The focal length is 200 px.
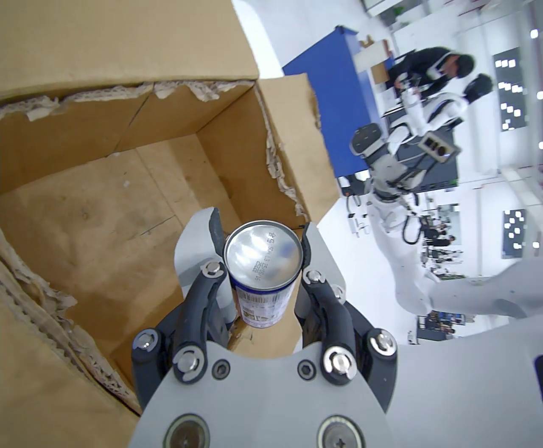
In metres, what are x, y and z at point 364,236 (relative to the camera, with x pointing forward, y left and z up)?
(3.254, -1.640, -0.152)

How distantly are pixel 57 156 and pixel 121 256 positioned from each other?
5.20 inches

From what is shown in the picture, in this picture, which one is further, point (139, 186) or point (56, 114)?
point (139, 186)

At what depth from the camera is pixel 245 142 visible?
318 mm

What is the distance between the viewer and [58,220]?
217 mm

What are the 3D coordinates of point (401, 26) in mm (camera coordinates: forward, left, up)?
(4679, -3558, 5172)

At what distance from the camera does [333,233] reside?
8.327 feet

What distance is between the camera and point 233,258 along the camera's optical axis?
10.2cm

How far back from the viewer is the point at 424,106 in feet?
5.957

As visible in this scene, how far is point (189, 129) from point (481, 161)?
22.722 ft

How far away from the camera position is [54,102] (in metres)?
0.116

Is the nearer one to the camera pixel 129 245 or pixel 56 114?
pixel 56 114

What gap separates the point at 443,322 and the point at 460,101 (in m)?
6.052

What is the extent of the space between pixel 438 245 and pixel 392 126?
540.6 cm

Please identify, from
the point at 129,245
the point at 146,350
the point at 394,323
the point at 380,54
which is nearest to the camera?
the point at 146,350

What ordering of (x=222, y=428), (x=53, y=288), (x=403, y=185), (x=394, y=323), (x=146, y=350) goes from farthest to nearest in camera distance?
(x=394, y=323) → (x=403, y=185) → (x=53, y=288) → (x=146, y=350) → (x=222, y=428)

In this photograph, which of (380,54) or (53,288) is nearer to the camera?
(53,288)

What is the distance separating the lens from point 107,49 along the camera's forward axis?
0.421 ft

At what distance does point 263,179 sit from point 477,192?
6.970 metres

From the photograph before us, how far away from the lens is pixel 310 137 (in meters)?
0.338

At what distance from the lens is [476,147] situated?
14.511 feet

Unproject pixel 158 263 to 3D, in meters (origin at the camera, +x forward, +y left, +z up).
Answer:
(0.295, 0.154, -0.053)

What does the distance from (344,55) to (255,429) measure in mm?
1104
